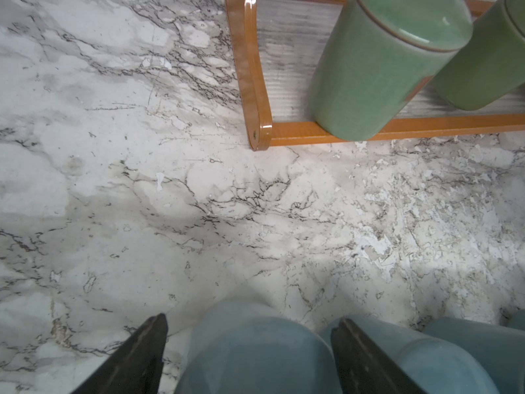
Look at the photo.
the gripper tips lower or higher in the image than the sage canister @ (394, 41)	lower
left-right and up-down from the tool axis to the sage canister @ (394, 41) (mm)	right: 82, up: 106
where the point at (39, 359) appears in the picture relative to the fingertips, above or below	below
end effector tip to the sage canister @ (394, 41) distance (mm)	159
